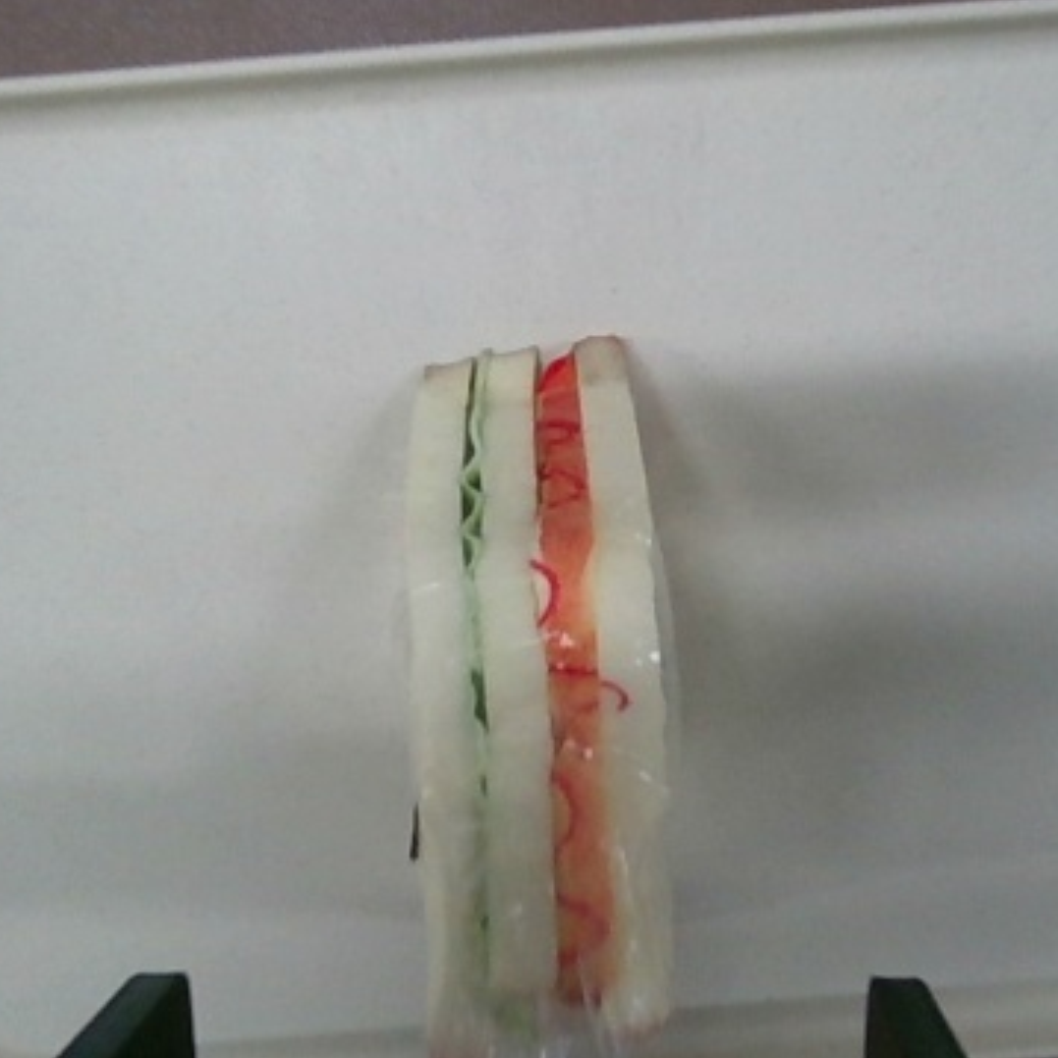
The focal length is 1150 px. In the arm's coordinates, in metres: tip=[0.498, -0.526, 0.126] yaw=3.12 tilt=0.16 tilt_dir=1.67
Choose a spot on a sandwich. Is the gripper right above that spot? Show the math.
Sandwich: pixel (540, 702)
Going straight down, the gripper lands at: (548, 863)
Offset right in the image ≈ -0.001 m
Offset up in the image ≈ 0.026 m
Image right, in the arm's axes = (cos(yaw), sin(yaw)) = (cos(3.12), sin(3.12)) = (-1.000, 0.022)
Image up, in the arm's axes = (-sin(yaw), cos(yaw)) = (-0.022, -1.000)
Move = offset right × image right + offset up × image up = -0.001 × (-1.000, 0.022) + 0.026 × (-0.022, -1.000) = (0.000, -0.026) m
New position = tip + move = (0.498, -0.526) + (0.000, -0.026) = (0.498, -0.552) m
Length of the move = √(0.000² + (-0.026)²) = 0.026 m
Lined up (within 0.02 m)? 0.026 ≥ 0.02, so no
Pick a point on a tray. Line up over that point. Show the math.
Tray: pixel (30, 405)
Going straight down, the gripper lands at: (548, 863)
Offset right in the image ≈ -0.120 m
Offset up in the image ≈ 0.068 m
Image right, in the arm's axes = (cos(yaw), sin(yaw)) = (cos(3.12), sin(3.12)) = (-1.000, 0.022)
Image up, in the arm's axes = (-sin(yaw), cos(yaw)) = (-0.022, -1.000)
Move = offset right × image right + offset up × image up = -0.120 × (-1.000, 0.022) + 0.068 × (-0.022, -1.000) = (0.119, -0.071) m
New position = tip + move = (0.498, -0.526) + (0.119, -0.071) = (0.617, -0.597) m
Length of the move = √(0.119² + (-0.071)²) = 0.139 m
Lined up before the move (within 0.02 m)? 0.139 ≥ 0.02, so no
